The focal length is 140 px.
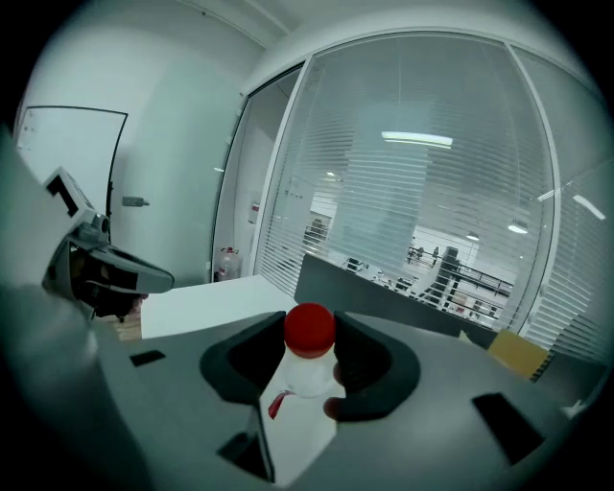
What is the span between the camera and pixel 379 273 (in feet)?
1.629

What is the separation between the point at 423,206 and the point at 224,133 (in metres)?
1.784

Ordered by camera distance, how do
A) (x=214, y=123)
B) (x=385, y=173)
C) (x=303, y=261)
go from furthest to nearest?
(x=214, y=123), (x=303, y=261), (x=385, y=173)

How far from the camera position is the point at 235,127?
1.238 meters

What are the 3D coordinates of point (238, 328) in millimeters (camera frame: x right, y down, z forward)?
(-40, 50, 70)

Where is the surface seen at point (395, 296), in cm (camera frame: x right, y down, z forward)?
(27.2, 17.8, 39.5)

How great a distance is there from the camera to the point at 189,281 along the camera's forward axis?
4.207 ft

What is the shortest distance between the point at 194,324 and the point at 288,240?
1.794 feet

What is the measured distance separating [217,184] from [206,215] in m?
0.341

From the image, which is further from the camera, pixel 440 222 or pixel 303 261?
pixel 303 261

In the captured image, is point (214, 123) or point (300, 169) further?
point (214, 123)

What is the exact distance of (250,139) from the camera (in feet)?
5.356

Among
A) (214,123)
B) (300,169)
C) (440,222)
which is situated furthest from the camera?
(214,123)

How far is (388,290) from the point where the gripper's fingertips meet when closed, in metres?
0.413

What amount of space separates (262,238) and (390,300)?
73.0cm

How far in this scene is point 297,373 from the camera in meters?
0.309

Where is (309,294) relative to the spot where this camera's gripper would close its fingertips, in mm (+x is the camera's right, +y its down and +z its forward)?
(10, 178, 479)

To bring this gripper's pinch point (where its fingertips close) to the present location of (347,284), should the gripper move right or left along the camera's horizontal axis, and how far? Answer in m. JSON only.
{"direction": "right", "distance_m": 0.145}

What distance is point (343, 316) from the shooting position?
0.092 meters

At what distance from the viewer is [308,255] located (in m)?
0.590

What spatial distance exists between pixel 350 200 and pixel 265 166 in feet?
6.059

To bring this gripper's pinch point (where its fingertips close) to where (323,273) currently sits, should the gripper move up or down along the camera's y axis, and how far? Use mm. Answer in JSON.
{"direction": "down", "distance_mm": 78}

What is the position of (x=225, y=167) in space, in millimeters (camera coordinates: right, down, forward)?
(-881, -774, 1319)

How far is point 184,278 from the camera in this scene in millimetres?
1231

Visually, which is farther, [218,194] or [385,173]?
[218,194]

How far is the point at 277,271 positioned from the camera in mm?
775

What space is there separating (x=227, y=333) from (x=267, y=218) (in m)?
0.814
